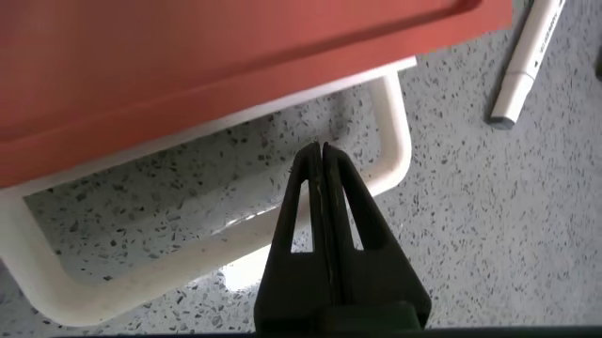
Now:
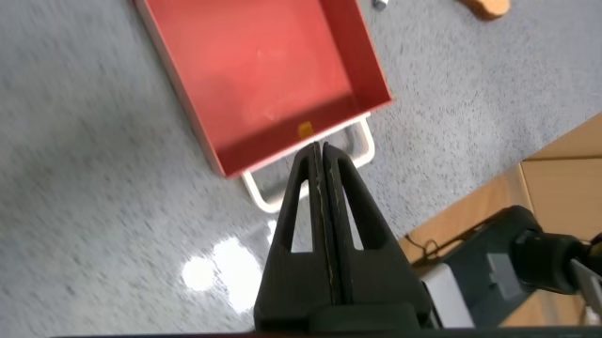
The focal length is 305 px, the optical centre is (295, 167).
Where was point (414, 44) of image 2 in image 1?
[535, 178]
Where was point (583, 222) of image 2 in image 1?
out of view
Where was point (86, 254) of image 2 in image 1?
out of view
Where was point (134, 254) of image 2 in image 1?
out of view
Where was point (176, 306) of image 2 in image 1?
out of view
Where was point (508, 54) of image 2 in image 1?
out of view
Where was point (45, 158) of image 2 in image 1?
out of view
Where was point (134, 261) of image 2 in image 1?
out of view
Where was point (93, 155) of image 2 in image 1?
out of view
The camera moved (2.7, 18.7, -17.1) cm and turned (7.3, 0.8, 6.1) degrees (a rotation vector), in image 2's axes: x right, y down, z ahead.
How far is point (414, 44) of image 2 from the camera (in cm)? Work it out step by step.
In image 1: (535, 178)
Lens distortion: small
Corrected for the turn = (535, 178) rotated by (-7.3, -0.8, -6.1) degrees = (532, 191)
Shift in y = 191 − 44 = 147 px
Pixels from centre = 191 − 167 = 24 px
Depth = (focal length × move down − pixels from centre × move ahead) / shift = (305 × 18.7 − 24 × (-17.1)) / 147 = (5703.5 − (-410.4)) / 147 = 6113.9 / 147 = 41.6 cm
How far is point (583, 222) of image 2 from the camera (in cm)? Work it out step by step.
In image 1: out of view, so can't triangulate
Depth by eye ≈ 144.2 cm
